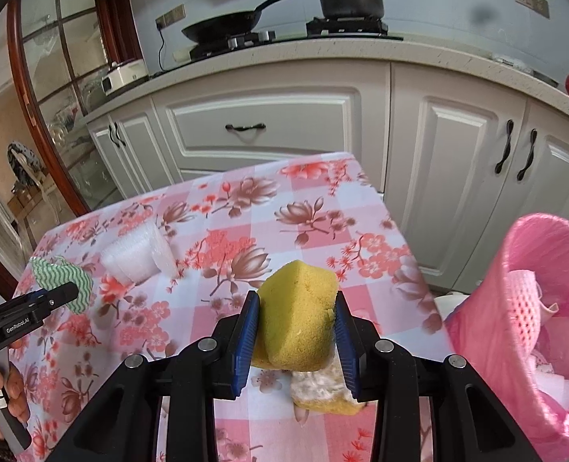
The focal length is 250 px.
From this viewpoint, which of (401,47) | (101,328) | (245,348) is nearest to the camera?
(245,348)

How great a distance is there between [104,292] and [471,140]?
0.69m

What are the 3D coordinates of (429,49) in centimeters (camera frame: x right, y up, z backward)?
(24.4, 31.6, -28.1)

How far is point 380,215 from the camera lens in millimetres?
284

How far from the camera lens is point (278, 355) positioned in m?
0.09

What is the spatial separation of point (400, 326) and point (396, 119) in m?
0.42

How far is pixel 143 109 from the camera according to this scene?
2.357 ft

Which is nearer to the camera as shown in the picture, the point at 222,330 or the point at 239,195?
the point at 222,330

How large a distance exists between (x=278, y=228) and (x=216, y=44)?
0.77m

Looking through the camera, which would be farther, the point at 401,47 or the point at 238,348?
the point at 401,47

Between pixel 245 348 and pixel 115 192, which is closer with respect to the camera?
pixel 245 348

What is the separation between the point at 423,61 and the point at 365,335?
1.489 feet

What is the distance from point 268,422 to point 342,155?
1.277ft

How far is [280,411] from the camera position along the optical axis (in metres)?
0.15

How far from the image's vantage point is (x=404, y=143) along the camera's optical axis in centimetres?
46.4

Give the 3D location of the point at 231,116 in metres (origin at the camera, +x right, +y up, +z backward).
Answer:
(-0.145, 0.311, -0.611)

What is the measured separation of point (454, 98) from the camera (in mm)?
338

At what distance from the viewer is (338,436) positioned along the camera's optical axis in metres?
0.13

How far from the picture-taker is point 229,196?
36.1 cm

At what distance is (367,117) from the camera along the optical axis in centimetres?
46.2

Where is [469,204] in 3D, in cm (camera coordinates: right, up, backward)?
(44.4, 6.8, -47.2)

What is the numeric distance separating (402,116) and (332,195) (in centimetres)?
27.5

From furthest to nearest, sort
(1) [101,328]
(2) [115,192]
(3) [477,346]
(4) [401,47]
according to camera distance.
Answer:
1. (2) [115,192]
2. (4) [401,47]
3. (1) [101,328]
4. (3) [477,346]
